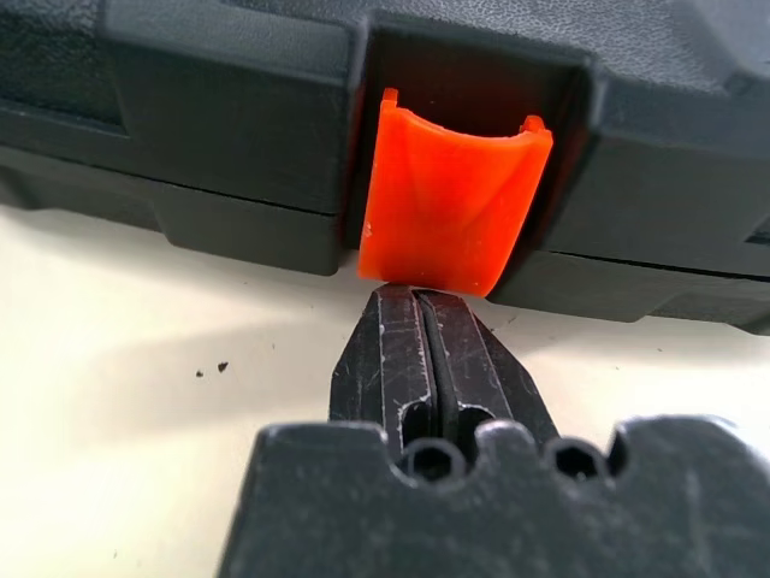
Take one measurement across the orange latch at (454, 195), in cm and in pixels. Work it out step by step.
Real size ≈ 2.6 cm
Edge pixels: (370, 182), (529, 208)
Size in the image = √((529 − 370)² + (208 − 182)²) = 161 px
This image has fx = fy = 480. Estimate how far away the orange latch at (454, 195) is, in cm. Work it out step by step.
Depth = focal length × real size / size in the image = 480 × 2.6 / 161 = 7.8 cm
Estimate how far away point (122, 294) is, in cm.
10.7
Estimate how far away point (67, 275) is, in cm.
10.8
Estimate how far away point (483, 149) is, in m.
0.070
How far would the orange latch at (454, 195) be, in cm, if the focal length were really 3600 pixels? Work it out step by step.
Depth = focal length × real size / size in the image = 3600 × 2.6 / 161 = 58.1 cm
